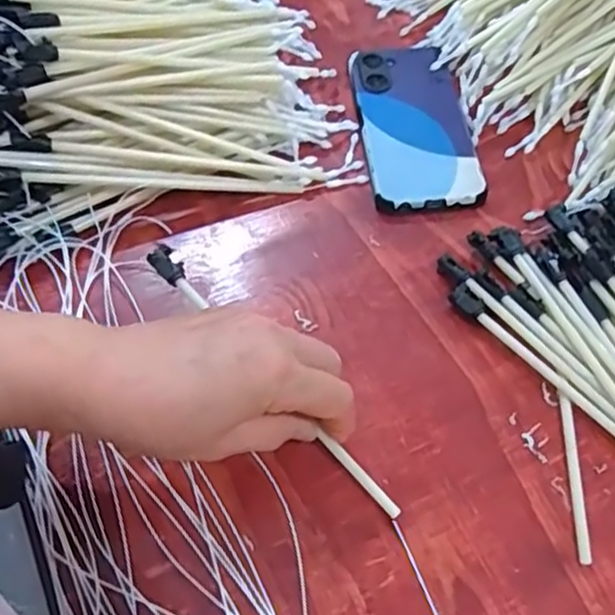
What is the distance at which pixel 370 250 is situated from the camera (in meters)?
0.448

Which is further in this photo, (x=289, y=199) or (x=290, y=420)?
(x=289, y=199)

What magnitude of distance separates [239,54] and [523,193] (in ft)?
0.734

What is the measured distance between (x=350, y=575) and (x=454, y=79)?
375mm

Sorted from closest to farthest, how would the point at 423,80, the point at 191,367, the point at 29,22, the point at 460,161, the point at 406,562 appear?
the point at 191,367 → the point at 406,562 → the point at 29,22 → the point at 460,161 → the point at 423,80

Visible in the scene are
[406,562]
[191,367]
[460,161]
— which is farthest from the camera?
[460,161]

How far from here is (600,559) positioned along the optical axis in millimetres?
332

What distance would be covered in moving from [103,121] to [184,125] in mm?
52

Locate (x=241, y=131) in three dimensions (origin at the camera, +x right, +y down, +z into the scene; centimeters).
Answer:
(-4.6, -12.3, 48.4)

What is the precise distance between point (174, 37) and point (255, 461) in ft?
0.962

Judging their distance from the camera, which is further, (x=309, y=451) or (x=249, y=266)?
(x=249, y=266)

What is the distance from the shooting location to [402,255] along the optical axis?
447mm

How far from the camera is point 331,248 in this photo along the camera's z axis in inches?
17.77

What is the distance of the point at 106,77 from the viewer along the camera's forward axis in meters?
0.440

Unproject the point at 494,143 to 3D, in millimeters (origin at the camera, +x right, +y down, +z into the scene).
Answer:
(141, -123, 508)

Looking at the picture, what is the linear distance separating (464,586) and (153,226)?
0.973ft

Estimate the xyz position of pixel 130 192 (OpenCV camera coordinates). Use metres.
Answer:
(-0.116, -0.075, 0.458)

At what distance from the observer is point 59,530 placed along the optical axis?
34.4 cm

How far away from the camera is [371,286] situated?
432 mm

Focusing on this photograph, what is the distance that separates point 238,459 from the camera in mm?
364

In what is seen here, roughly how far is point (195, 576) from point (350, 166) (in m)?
0.299

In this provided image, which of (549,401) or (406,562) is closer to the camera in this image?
(406,562)

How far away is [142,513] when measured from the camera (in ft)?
1.154
